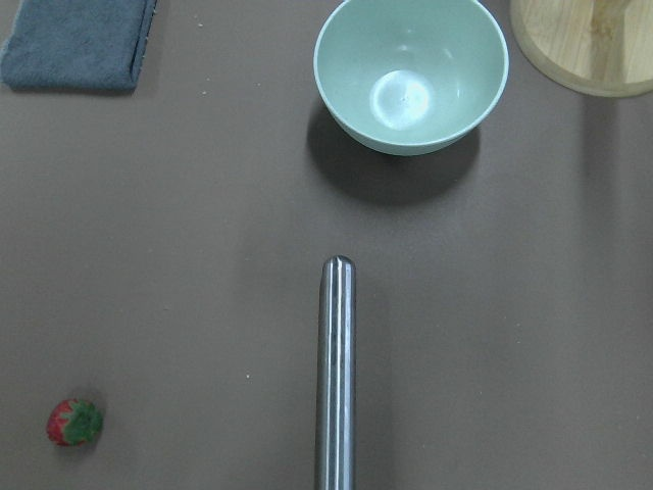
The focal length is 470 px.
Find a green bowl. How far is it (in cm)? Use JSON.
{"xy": [411, 71], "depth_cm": 37.8}
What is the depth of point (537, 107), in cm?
37.3
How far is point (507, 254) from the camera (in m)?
0.345
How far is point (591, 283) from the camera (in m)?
0.335
